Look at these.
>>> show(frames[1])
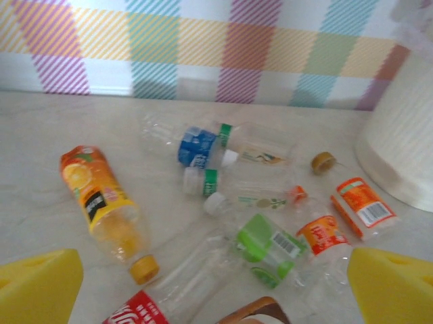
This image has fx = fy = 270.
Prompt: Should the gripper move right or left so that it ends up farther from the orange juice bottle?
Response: Right.

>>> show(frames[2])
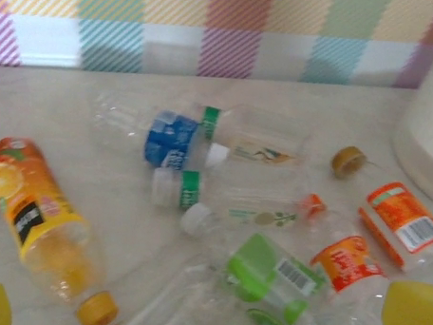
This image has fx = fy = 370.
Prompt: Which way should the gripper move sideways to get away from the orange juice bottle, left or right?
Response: Right.

